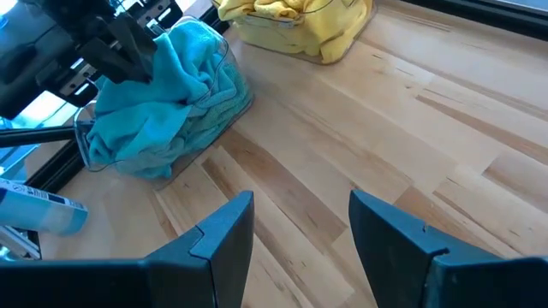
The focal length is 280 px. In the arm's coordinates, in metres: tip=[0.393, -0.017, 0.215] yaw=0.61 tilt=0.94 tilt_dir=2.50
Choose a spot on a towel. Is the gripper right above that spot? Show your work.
Towel: at (163, 118)
Going straight down, the gripper lands at: (373, 268)
Error right in the picture ~ -0.221 m
Error up in the picture ~ 0.178 m
Picture right, in the arm's axes = (cos(yaw), sin(yaw)) = (cos(0.61), sin(0.61)) = (0.820, 0.573)
Picture up, in the arm's axes = (-sin(yaw), cos(yaw)) = (-0.573, 0.820)
Move = error right * picture right + error up * picture up = -0.221 * (0.820, 0.573) + 0.178 * (-0.573, 0.820) = (-0.283, 0.019) m
New position = tip + move = (0.393, -0.017) + (-0.283, 0.019) = (0.110, 0.002) m
Length of the move = sqrt((-0.283)**2 + 0.019**2) = 0.284 m
Lined up (within 0.02 m)? 0.284 >= 0.02, so no
